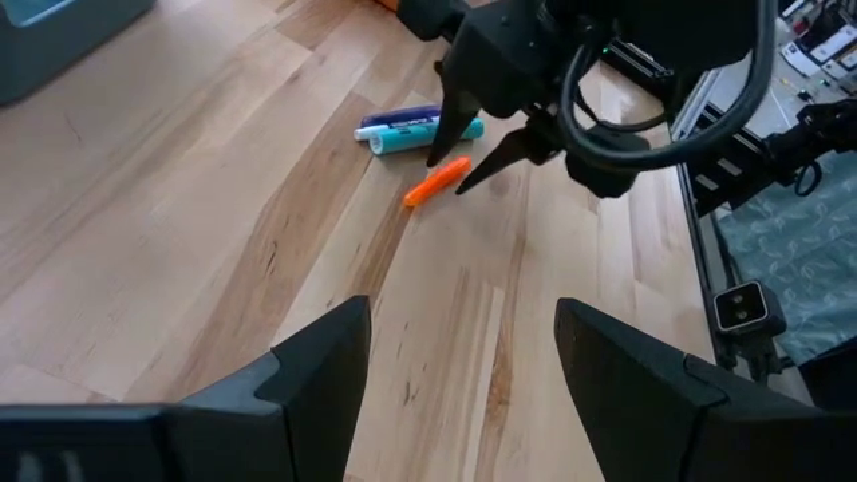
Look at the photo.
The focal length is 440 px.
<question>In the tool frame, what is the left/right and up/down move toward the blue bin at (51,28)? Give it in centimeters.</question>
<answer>Left by 20.9 cm, up by 8.5 cm.</answer>
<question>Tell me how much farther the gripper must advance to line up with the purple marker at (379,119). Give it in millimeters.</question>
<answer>About 270 mm.</answer>
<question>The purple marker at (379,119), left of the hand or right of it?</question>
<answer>Left.</answer>
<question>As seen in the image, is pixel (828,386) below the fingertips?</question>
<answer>Yes.</answer>
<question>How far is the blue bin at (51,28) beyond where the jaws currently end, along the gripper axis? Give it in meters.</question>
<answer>About 0.152 m.</answer>
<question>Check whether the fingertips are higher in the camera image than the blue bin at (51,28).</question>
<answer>No.</answer>
